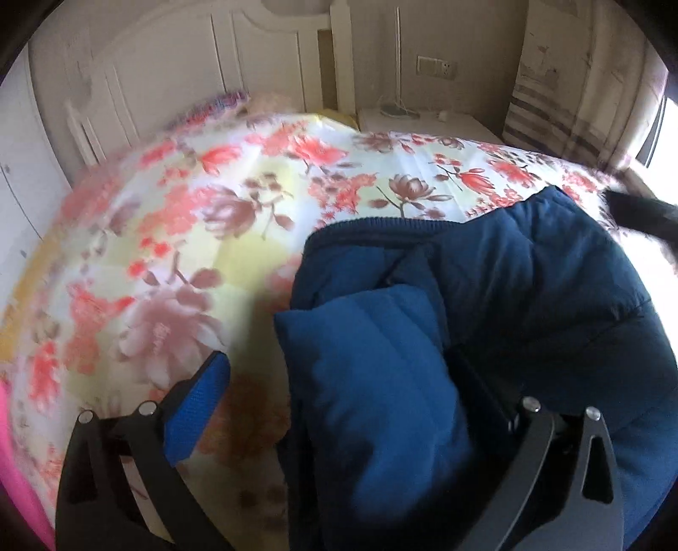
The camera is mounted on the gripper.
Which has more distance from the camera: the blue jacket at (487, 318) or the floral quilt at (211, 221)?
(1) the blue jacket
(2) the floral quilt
(2) the floral quilt
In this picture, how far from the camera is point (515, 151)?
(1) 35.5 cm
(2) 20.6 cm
(1) 35.5 cm
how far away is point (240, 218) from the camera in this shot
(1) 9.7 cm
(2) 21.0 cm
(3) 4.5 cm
(2) 21.0 cm
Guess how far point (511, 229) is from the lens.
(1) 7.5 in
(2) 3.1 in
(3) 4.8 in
(3) 4.8 in
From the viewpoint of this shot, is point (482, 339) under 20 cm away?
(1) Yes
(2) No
(1) Yes
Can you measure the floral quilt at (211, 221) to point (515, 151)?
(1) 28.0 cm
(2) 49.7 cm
(2) 49.7 cm
